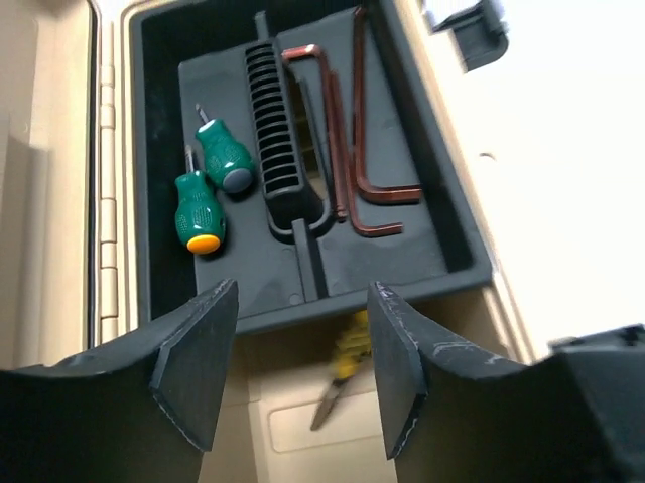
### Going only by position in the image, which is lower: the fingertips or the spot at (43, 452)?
The spot at (43, 452)

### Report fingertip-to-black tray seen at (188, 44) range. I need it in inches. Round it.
12 in

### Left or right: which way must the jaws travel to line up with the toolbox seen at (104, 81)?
Left

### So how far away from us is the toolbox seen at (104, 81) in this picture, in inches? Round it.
12 in

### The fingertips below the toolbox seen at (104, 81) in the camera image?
Yes

